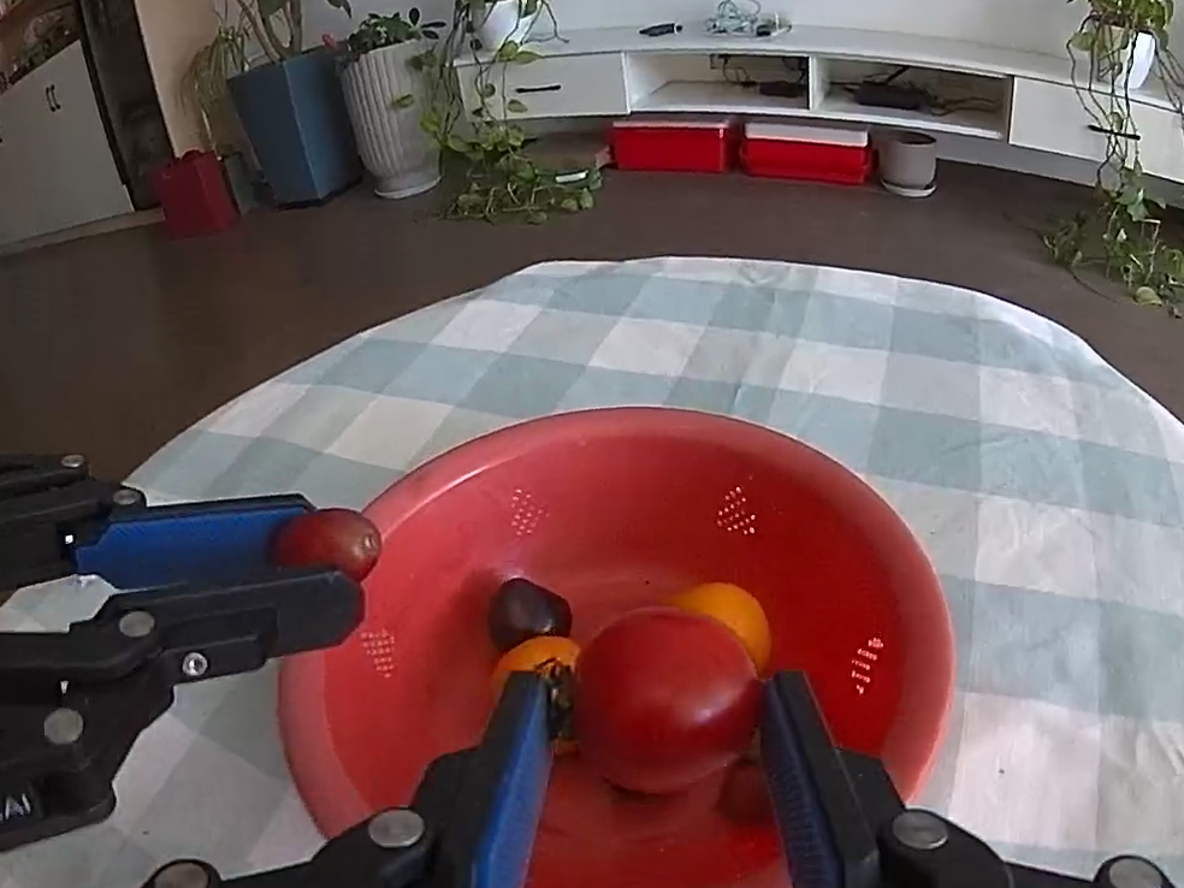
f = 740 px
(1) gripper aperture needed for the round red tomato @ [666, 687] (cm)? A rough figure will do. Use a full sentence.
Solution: A gripper closing on the round red tomato @ [666, 687] needs an opening of about 3 cm.
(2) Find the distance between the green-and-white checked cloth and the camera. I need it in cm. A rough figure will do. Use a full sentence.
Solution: Along the camera's viewing axis, the green-and-white checked cloth is 22 cm out.
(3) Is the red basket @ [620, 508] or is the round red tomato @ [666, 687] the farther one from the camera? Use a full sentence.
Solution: Given the red basket @ [620, 508] and the round red tomato @ [666, 687], the farther one from the lens is the red basket.
